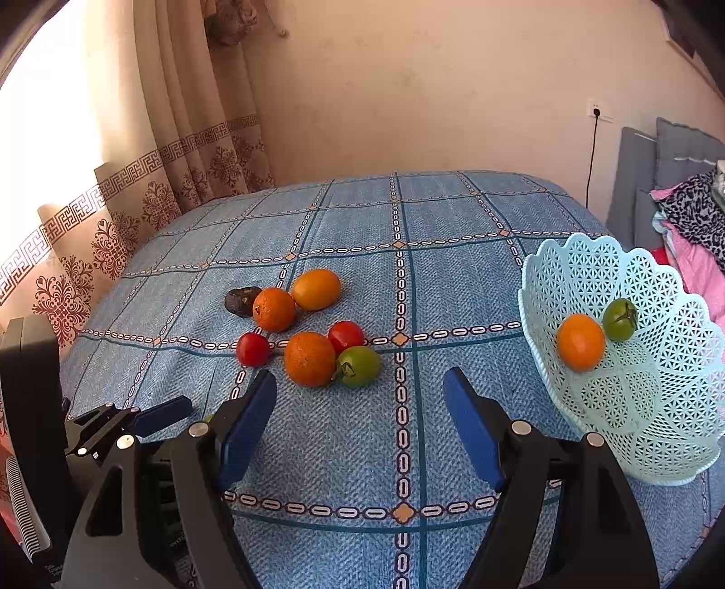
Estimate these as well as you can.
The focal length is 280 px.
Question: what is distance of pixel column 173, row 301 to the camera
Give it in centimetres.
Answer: That's 28.5 centimetres.

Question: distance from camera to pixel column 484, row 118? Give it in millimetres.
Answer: Around 860 millimetres.

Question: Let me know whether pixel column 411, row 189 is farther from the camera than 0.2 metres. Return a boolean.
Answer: True

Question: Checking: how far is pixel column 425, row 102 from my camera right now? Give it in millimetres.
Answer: It's roughly 858 millimetres from the lens.

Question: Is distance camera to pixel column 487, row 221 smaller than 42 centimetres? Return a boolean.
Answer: True

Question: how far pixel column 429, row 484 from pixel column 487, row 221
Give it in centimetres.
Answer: About 29.4 centimetres.

